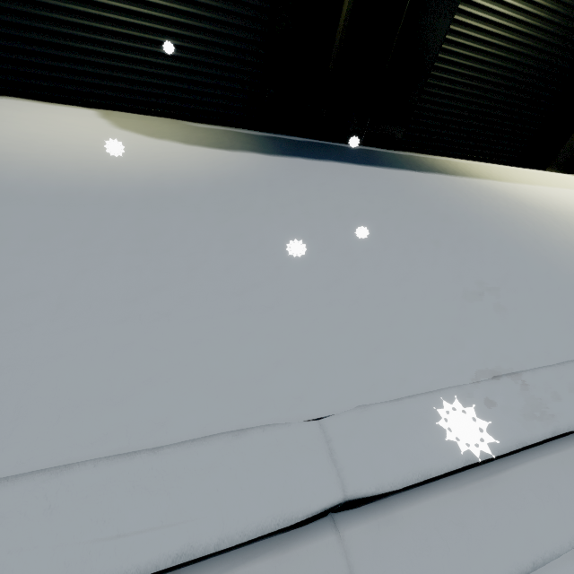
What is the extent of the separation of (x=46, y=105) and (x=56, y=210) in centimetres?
302

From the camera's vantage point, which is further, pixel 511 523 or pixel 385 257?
pixel 385 257

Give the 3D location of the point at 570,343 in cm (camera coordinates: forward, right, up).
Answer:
(222, 220, -44)

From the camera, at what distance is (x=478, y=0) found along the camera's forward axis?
16.7ft

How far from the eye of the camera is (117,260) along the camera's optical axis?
1.92m

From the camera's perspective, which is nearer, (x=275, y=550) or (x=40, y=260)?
(x=275, y=550)

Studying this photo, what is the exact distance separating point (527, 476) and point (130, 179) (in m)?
3.74

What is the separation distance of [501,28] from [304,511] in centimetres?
834

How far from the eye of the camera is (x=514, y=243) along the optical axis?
137 inches

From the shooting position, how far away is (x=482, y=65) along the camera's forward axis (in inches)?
231

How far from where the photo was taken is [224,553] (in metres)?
1.11

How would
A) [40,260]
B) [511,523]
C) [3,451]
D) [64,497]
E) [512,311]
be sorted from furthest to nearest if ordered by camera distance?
[512,311]
[40,260]
[511,523]
[3,451]
[64,497]

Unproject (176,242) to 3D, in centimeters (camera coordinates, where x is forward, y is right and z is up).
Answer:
(219, -84, 34)

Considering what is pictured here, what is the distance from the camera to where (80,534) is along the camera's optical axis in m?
0.91

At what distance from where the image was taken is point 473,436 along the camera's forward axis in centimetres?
98

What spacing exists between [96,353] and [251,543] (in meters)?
1.10

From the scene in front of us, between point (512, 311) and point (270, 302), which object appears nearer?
point (270, 302)

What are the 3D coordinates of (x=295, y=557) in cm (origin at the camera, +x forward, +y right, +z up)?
(115, 3, -108)

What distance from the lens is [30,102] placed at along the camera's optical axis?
3.92 meters

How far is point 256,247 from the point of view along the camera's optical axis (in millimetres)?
2363

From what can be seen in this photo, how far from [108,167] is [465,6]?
6613 millimetres

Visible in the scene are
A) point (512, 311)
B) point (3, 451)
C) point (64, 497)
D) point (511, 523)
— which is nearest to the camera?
point (64, 497)

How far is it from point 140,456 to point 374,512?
3.44ft
